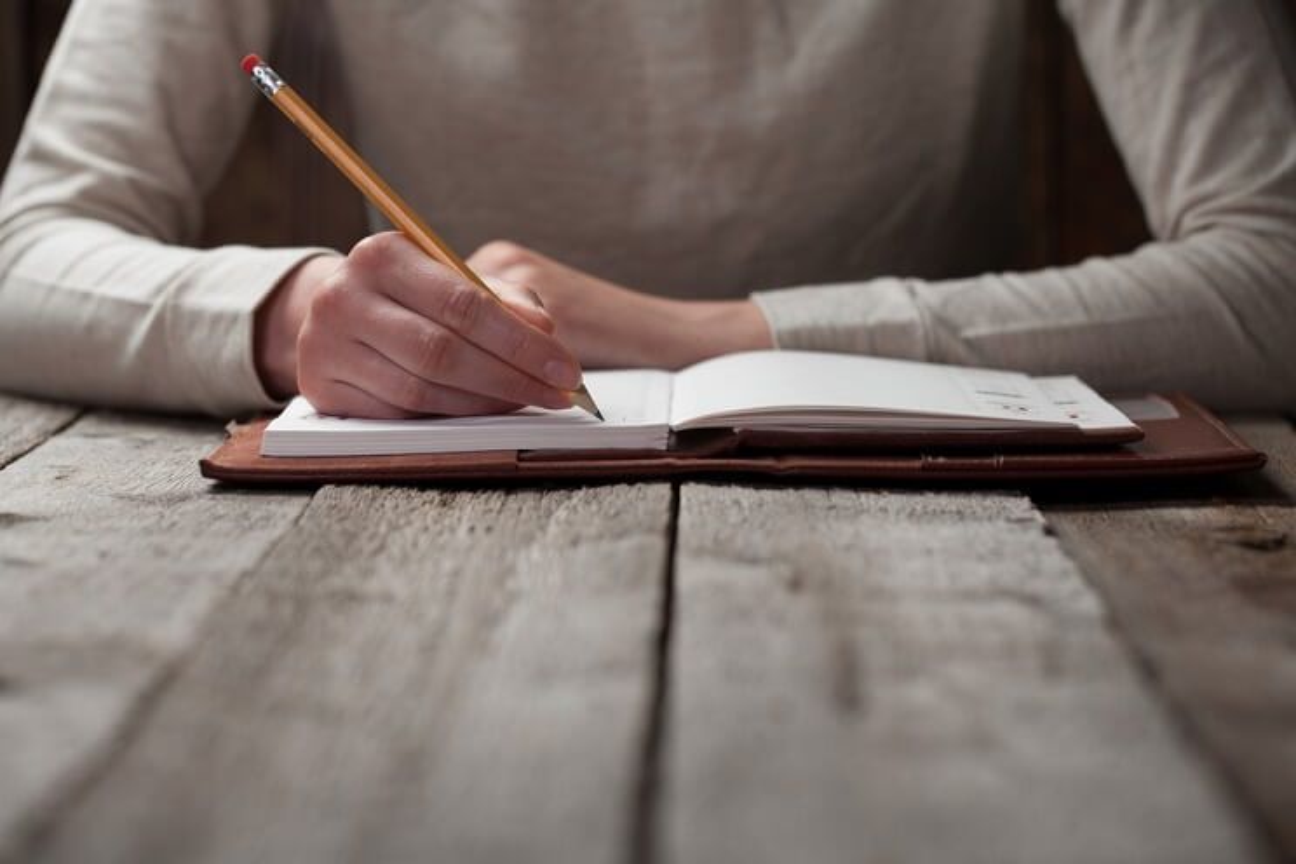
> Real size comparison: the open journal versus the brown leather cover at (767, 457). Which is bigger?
the brown leather cover
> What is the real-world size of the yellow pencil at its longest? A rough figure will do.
180 millimetres
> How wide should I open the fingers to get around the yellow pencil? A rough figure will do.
8 millimetres
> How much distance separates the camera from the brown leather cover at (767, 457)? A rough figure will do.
725 millimetres
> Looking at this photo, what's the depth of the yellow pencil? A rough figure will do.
766 millimetres
